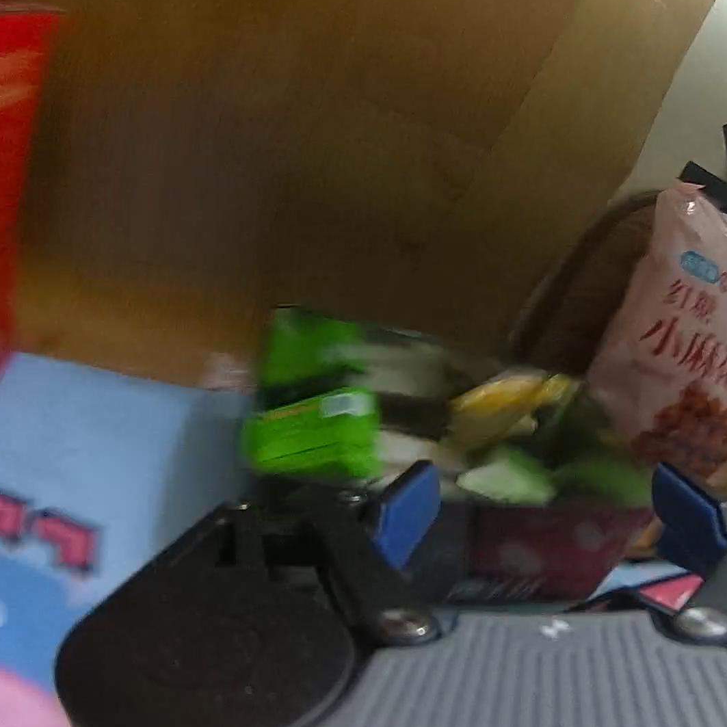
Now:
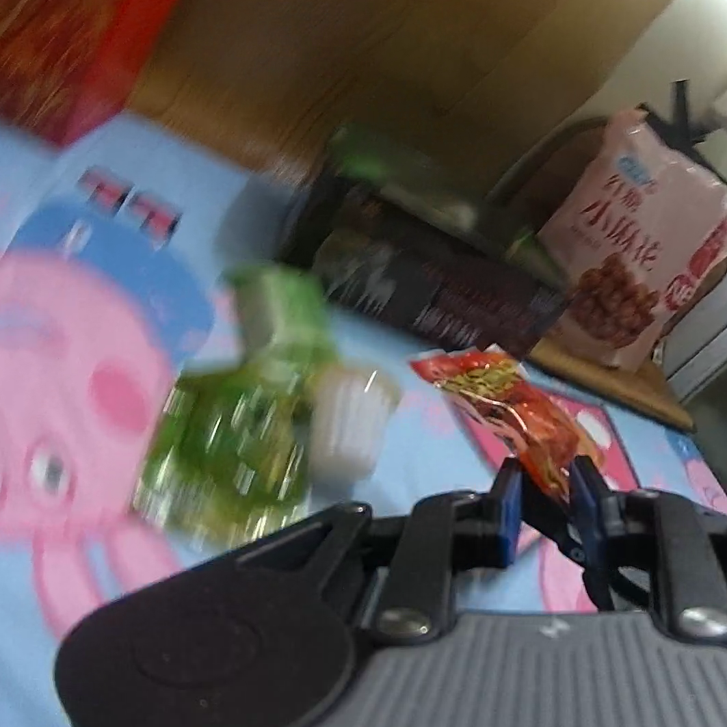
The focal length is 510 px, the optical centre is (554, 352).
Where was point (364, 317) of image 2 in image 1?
hidden
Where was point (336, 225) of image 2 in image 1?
hidden
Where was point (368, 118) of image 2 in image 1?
[324, 279]
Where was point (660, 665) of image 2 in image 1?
on the gripper
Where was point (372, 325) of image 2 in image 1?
hidden
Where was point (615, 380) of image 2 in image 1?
hidden
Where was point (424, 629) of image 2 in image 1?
on the gripper
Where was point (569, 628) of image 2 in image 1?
on the gripper
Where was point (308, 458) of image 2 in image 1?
out of view
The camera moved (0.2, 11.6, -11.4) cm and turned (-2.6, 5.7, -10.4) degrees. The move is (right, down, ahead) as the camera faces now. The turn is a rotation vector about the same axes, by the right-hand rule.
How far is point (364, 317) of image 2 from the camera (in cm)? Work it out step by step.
In image 1: hidden, so can't triangulate
Depth ≈ 31.9 cm
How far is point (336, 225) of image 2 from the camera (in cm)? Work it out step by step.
In image 1: hidden, so can't triangulate
Depth ≈ 27.2 cm
